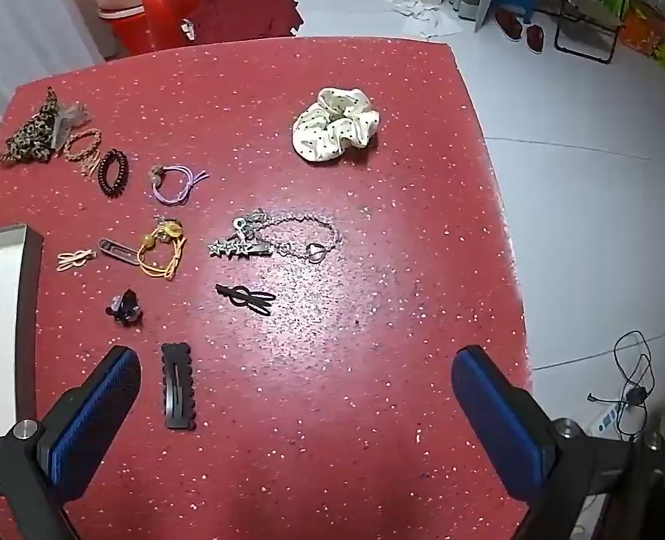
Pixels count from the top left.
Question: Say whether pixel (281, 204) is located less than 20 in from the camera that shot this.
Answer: Yes.

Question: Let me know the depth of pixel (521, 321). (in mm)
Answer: 341 mm.

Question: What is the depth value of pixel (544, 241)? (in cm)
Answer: 101.2 cm.

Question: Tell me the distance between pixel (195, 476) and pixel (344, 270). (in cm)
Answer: 23.9 cm.

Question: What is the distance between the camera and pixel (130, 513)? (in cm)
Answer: 25.8 cm.

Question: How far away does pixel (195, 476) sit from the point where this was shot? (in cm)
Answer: 27.9 cm.

